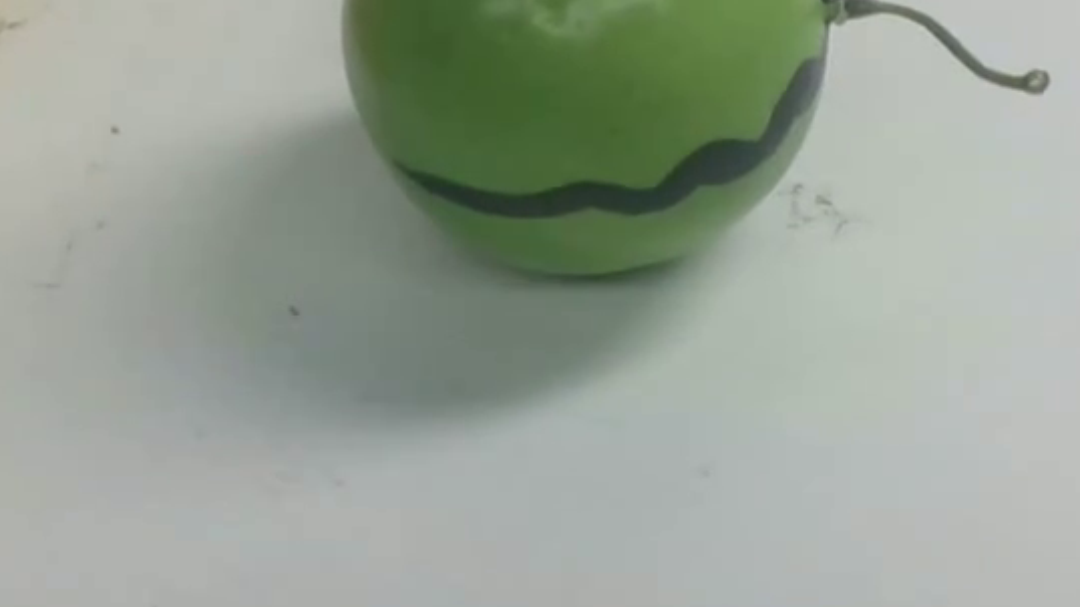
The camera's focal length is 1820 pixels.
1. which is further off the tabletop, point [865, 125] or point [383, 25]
Point [383, 25] is higher.
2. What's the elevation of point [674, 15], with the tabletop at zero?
Its height is 60 mm.
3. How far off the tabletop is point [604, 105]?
It's 51 mm up.
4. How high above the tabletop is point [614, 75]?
It's 55 mm up.
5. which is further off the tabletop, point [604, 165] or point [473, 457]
Point [604, 165] is higher.
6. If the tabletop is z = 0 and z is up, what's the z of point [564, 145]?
It's 45 mm up.
